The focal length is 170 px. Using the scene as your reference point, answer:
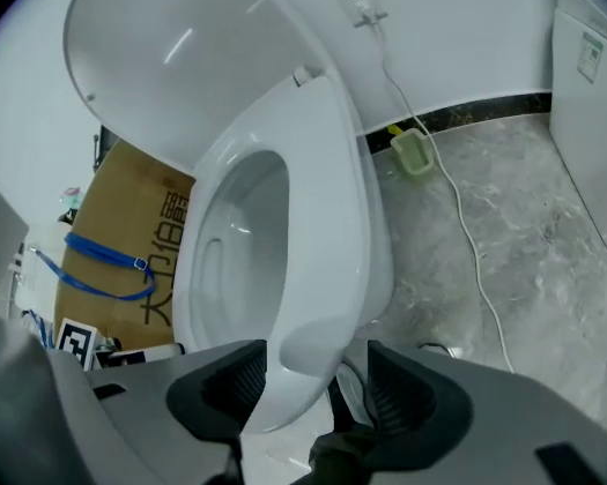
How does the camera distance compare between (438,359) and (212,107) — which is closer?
(438,359)

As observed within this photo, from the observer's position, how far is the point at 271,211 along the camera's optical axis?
381mm

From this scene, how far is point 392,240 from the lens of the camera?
462 millimetres

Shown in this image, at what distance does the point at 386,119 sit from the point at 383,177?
0.192 metres

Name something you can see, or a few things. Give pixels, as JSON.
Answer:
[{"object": "white cable", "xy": [476, 263]}]

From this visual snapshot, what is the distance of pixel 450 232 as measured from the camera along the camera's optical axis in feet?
1.221

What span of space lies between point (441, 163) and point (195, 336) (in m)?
0.735

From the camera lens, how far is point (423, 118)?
43.6 centimetres

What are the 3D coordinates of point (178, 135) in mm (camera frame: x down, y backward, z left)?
(-209, -273, 240)

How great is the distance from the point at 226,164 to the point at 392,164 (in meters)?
0.524

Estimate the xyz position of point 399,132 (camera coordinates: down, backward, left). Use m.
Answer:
(-0.371, -0.485, -0.311)

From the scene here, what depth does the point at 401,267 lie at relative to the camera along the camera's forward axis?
0.424 metres

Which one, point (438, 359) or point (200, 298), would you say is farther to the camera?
point (200, 298)

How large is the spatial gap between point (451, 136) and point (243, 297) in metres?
0.773

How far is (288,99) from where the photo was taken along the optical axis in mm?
186

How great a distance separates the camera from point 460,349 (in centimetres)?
27.2

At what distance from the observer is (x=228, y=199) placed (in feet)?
1.042

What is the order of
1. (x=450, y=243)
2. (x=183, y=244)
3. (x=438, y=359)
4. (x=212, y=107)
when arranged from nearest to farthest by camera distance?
(x=438, y=359)
(x=212, y=107)
(x=183, y=244)
(x=450, y=243)
